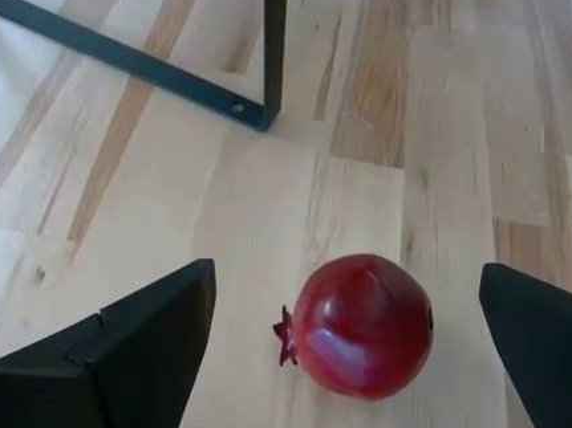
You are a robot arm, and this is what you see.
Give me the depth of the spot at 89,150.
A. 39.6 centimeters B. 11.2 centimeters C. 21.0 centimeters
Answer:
C
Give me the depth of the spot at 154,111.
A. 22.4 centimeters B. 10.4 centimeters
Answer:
A
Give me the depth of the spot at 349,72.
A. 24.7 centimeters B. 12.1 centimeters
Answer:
A
